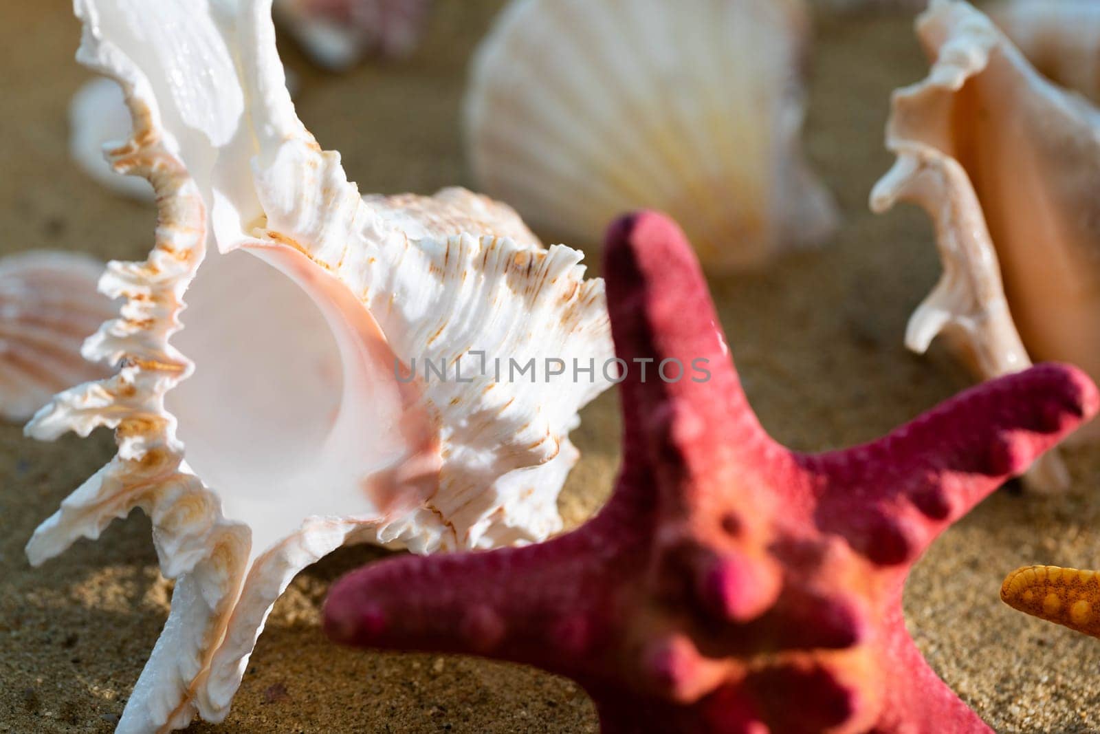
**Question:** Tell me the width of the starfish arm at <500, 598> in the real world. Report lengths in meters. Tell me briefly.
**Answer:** Looks like 0.016 meters.

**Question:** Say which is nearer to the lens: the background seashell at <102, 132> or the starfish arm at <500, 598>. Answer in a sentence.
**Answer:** The starfish arm is nearer.

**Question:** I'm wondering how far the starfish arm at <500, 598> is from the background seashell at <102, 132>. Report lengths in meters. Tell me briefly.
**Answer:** About 0.226 meters apart.

